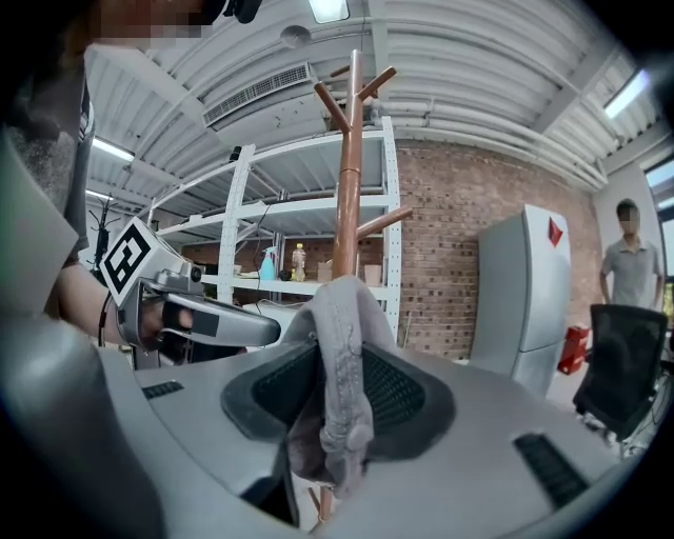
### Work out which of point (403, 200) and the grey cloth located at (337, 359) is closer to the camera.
the grey cloth located at (337, 359)

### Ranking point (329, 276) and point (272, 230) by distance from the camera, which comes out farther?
point (272, 230)

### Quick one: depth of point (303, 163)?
101.7 cm

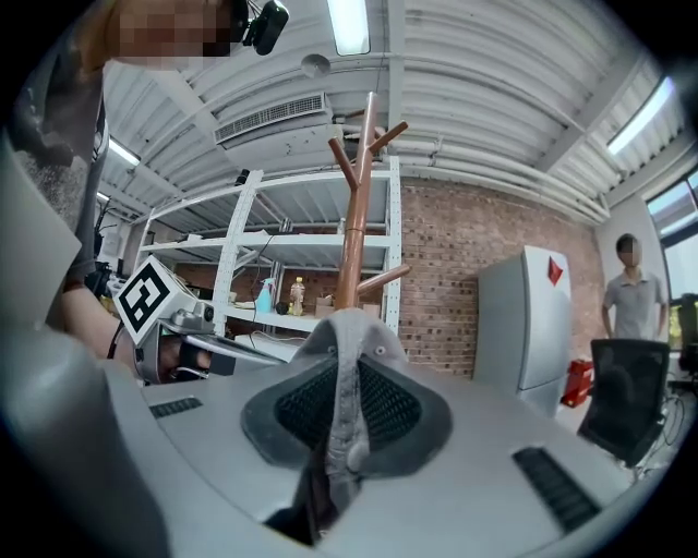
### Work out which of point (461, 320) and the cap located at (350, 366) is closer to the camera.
the cap located at (350, 366)

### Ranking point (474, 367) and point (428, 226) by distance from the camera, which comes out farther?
point (428, 226)

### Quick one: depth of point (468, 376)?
110.3 cm

